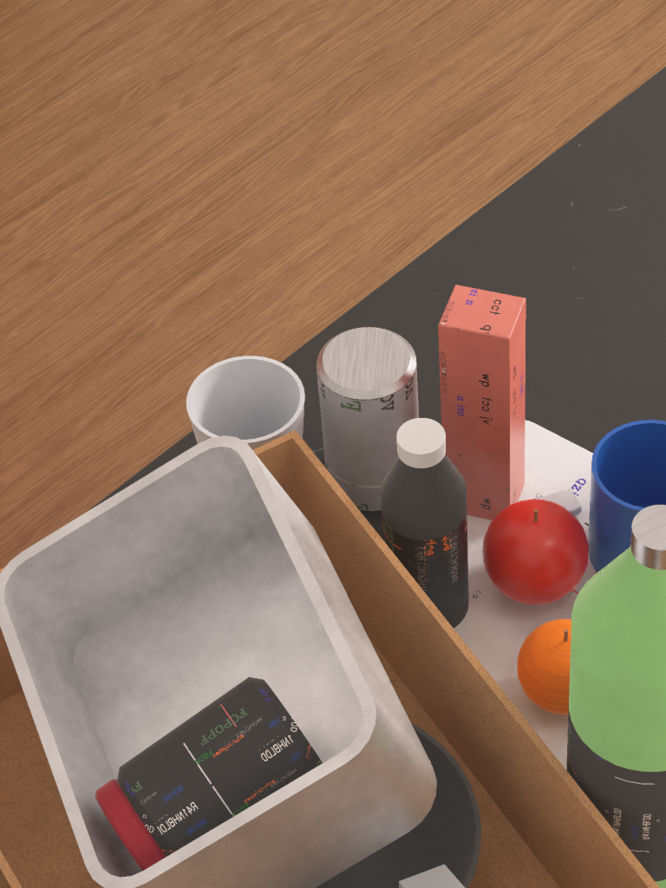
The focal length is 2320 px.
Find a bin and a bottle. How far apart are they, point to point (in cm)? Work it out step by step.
Bin: pixel (186, 635), depth ≈ 142.9 cm
Bottle: pixel (428, 516), depth ≈ 144.0 cm
Offset in the image plane ≈ 16.6 cm
Depth offset = 144.0 − 142.9 = 1.1 cm
Straight-line distance = √(offset in the image plane² + depth offset²) = √(16.6² + 1.1²) = 16.6 cm
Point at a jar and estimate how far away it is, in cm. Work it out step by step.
Location: (205, 772)
Edge pixels: (116, 833), (291, 716)
Apparent span = √((291 − 116)² + (833 − 716)²) = 211 px
Physical span ≈ 11.4 cm
Distance from the camera = focal length × physical span / apparent span = 2320 × 11.4 / 211 = 125.3 cm
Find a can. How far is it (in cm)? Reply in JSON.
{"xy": [365, 408], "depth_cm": 151.8}
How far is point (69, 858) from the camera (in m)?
1.428
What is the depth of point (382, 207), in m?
3.098
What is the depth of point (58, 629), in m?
1.440
